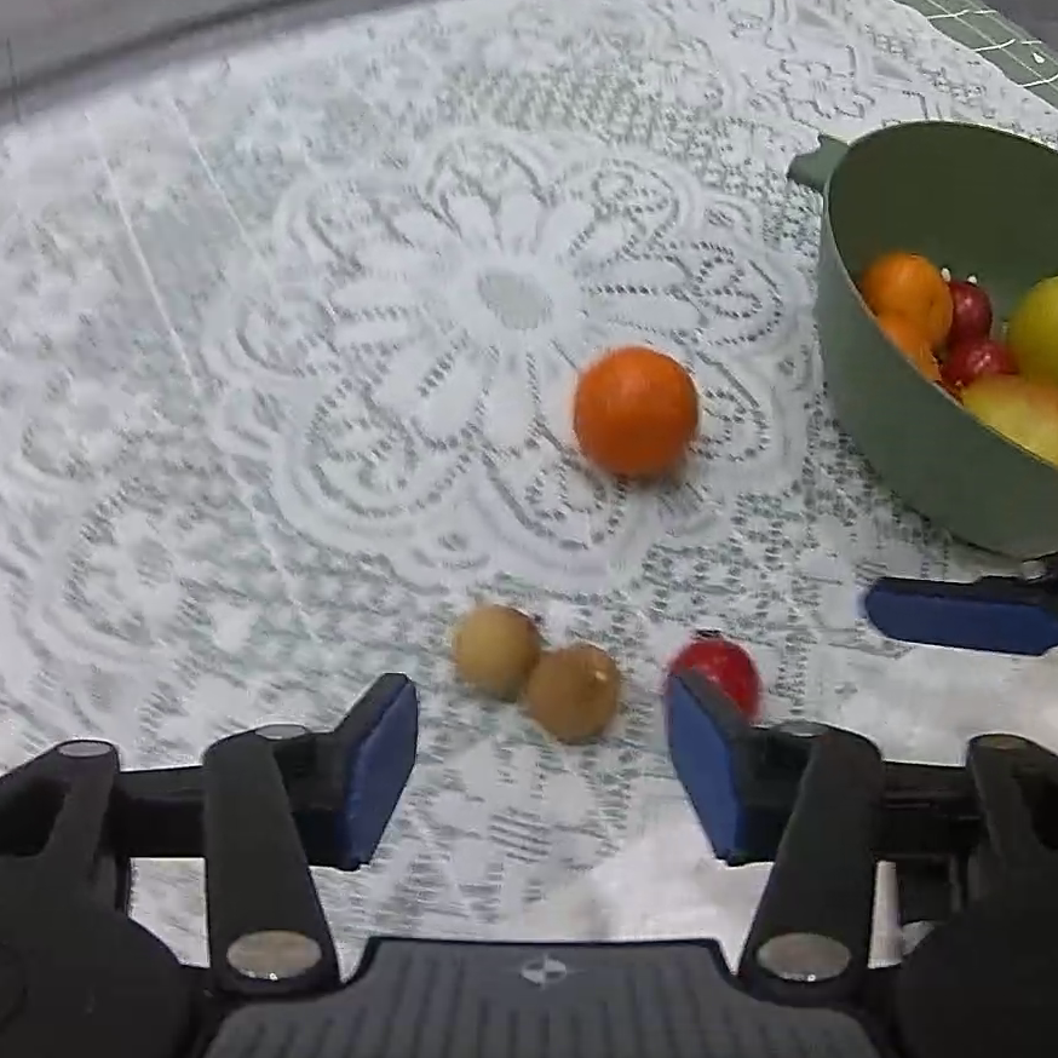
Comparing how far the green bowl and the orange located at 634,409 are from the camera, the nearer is the orange.
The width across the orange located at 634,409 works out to 0.04 meters.
